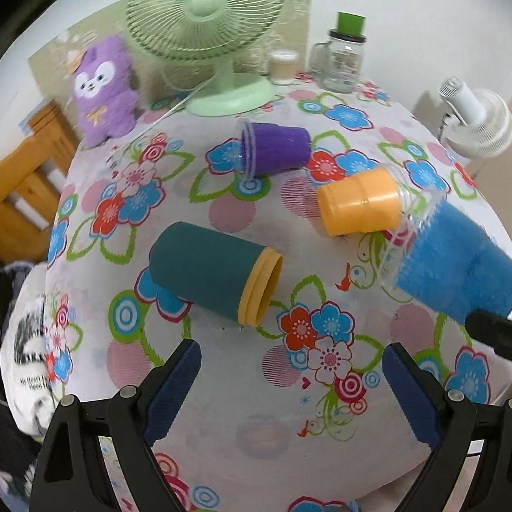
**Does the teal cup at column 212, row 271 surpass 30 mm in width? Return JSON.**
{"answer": true}

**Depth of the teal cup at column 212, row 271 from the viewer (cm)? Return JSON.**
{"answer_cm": 17.6}

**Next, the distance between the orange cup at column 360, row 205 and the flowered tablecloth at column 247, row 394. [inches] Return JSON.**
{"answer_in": 7.7}

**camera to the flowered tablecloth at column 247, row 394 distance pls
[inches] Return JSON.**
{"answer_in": 7.6}

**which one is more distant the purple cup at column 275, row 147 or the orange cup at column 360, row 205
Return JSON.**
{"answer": "purple cup"}

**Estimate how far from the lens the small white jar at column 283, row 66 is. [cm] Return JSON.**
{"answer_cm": 35.5}

